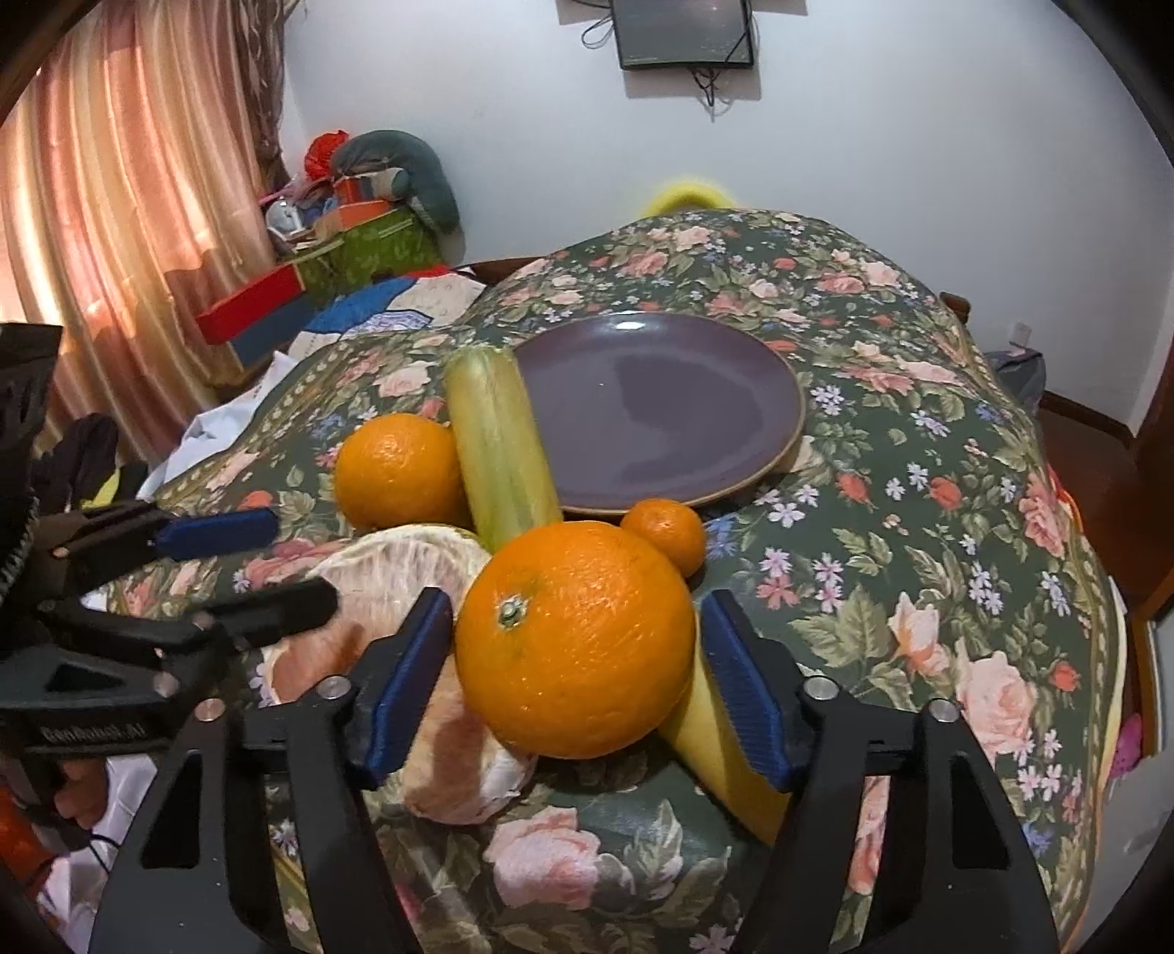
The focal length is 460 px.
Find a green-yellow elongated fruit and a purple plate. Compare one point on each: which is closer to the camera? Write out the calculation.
Green-yellow elongated fruit: pixel (511, 494), depth ~ 16.2 cm
Purple plate: pixel (682, 409), depth ~ 25.5 cm
Comparison: 16.2 < 25.5
Closer to the camera: green-yellow elongated fruit
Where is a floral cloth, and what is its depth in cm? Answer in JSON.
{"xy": [919, 561], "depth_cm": 15.6}
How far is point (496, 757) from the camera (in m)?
0.111
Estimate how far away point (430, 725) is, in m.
0.125
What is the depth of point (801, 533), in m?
0.175
